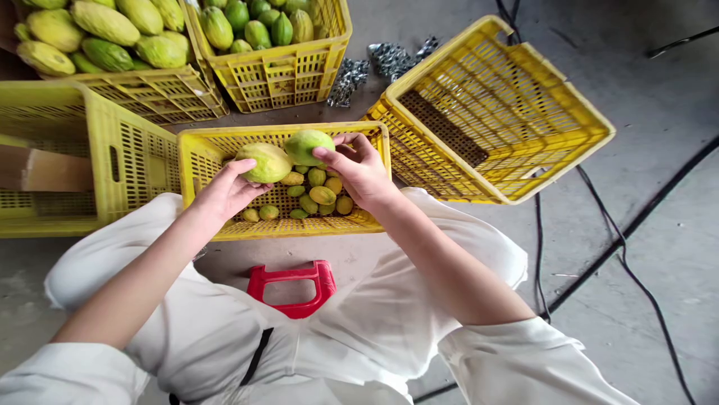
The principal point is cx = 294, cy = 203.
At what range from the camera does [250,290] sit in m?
0.556

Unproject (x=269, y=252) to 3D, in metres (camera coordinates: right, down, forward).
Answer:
(-0.097, 0.257, 0.690)

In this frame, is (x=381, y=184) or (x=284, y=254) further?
(x=284, y=254)

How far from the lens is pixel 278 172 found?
22.0 cm

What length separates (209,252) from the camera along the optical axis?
0.708 metres

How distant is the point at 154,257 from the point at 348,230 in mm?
361

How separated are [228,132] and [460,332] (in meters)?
0.562

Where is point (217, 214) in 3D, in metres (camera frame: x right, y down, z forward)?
(-0.097, 0.020, 0.221)

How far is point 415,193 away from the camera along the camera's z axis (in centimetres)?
43.5

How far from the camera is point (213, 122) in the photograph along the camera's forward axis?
65.8cm

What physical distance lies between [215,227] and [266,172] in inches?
4.48

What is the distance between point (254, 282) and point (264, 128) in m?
0.623

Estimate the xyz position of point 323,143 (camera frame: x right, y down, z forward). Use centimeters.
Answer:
(3.2, -8.5, 19.0)

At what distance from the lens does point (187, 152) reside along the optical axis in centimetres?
42.5

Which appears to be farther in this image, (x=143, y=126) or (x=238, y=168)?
(x=143, y=126)

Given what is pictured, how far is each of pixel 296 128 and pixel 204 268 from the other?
0.757m

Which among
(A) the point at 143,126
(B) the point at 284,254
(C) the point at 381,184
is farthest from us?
(B) the point at 284,254

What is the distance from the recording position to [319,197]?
55.5 cm

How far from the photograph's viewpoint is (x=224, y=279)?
0.722 metres

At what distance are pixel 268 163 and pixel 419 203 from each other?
350 mm

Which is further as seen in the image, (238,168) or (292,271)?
(292,271)

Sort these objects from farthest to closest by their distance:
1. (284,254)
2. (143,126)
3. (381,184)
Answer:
1. (284,254)
2. (143,126)
3. (381,184)

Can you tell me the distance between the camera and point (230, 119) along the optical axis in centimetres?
65.5
